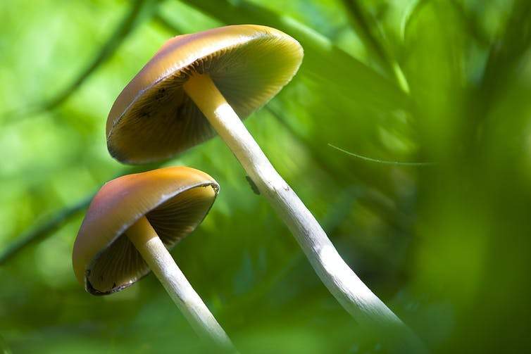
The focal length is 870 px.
**is the tall mushroom at pixel [220, 105] thinner than 2.3 centimetres across**
no

